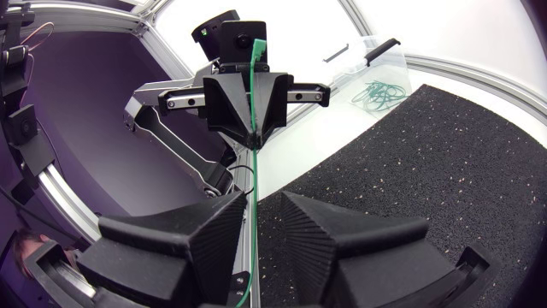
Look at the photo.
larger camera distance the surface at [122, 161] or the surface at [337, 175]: The surface at [122, 161]
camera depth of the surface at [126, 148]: 49 inches
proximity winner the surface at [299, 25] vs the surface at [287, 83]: The surface at [287, 83]
